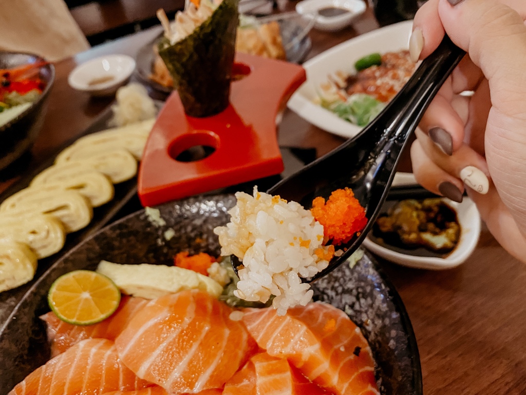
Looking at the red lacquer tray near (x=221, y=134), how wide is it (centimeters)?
About 9.5 centimeters.
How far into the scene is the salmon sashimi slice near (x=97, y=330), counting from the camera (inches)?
Looks like 12.7 inches.
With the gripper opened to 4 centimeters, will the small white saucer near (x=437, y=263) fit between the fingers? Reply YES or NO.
NO.
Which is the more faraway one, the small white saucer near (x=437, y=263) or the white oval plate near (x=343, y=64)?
The white oval plate lies farther out.
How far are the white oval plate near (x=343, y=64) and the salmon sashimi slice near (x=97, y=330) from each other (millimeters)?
It's about 384 millimeters.
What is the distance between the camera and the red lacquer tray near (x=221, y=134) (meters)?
0.394 meters.
